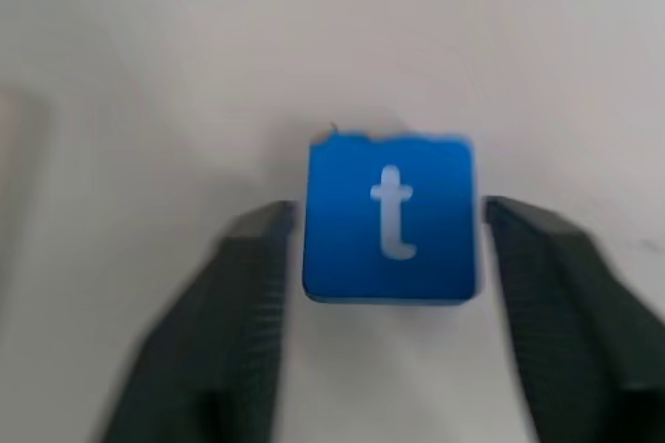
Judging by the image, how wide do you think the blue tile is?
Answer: 3.2 centimetres
